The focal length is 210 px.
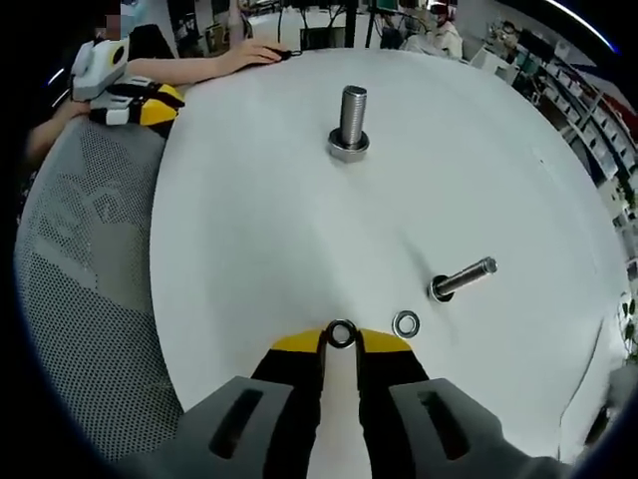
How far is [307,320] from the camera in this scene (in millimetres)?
128

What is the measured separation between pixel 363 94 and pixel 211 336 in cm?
20.5

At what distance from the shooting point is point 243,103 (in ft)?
0.778

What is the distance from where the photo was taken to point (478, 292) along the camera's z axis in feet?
0.442

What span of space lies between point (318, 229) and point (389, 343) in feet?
0.309

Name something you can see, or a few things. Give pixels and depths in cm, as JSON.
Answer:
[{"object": "washer", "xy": [341, 333], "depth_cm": 12.4}, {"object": "smaller bolt", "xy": [461, 278], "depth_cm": 10.1}, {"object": "white worktop", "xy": [249, 230], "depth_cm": 15.4}, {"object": "threaded stud", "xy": [351, 121], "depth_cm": 15.0}]

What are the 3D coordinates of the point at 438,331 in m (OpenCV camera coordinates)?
(0.076, 0.065, 0.124)

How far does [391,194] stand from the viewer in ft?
0.558

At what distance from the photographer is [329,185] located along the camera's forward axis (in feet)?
0.565

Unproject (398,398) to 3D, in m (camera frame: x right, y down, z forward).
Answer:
(0.023, 0.054, 0.053)

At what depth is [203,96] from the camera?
0.867ft

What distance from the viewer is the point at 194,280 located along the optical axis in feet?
0.444

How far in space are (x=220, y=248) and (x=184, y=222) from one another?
2.05 inches

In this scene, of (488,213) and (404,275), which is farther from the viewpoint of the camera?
(488,213)

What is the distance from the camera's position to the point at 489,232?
158 mm

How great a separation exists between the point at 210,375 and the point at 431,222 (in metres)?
0.206

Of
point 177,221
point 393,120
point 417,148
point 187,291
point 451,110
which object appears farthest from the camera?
point 451,110

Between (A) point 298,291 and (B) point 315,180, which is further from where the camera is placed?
(B) point 315,180
